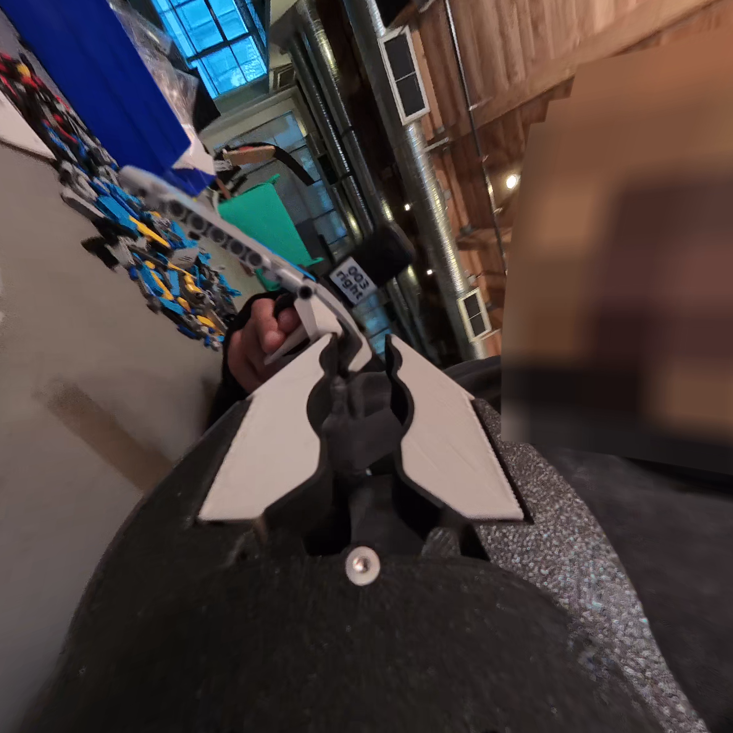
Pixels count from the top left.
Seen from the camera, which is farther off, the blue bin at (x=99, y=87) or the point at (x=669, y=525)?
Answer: blue bin at (x=99, y=87)
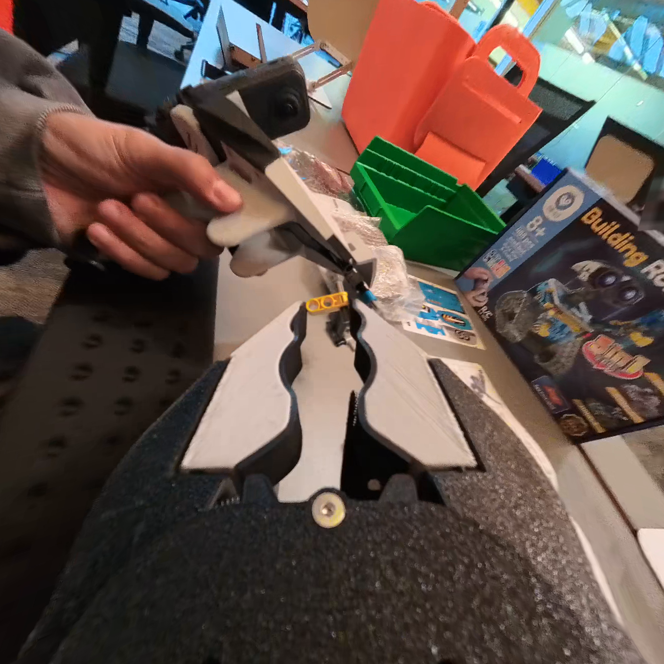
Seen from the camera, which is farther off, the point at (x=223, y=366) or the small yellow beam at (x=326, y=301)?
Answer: small yellow beam at (x=326, y=301)
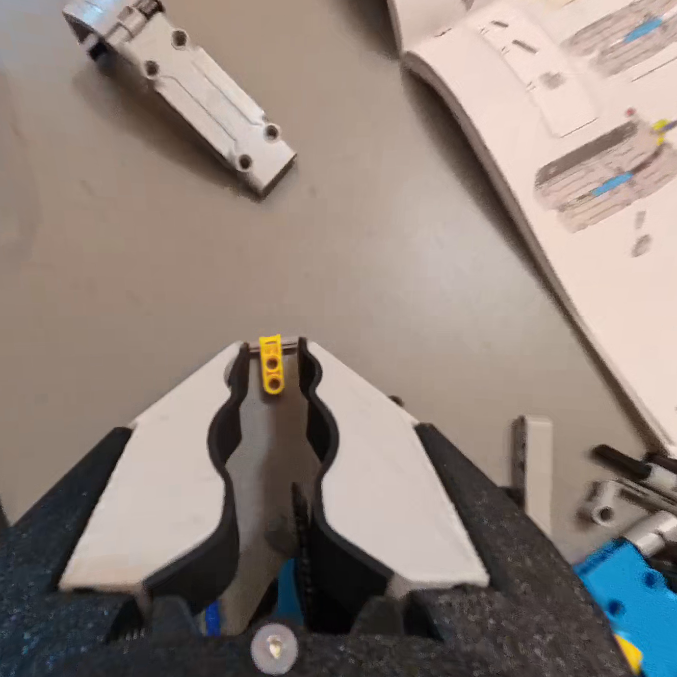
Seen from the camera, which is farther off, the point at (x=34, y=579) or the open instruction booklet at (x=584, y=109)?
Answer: open instruction booklet at (x=584, y=109)
